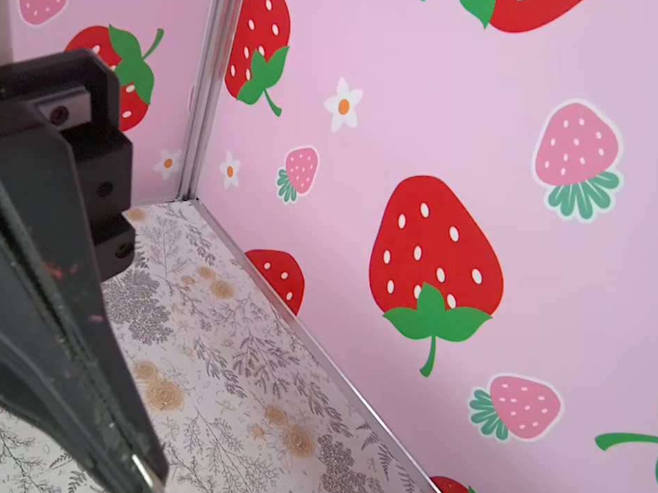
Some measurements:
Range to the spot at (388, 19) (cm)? It's roughly 60.9 cm from the lens.
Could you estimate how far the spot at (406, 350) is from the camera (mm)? Around 632 mm.
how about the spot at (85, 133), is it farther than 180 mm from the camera nope
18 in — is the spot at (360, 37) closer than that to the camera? nope
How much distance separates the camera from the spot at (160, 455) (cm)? Roughly 8.9 cm from the viewpoint.
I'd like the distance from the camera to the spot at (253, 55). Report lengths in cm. The depth is 76.9 cm.
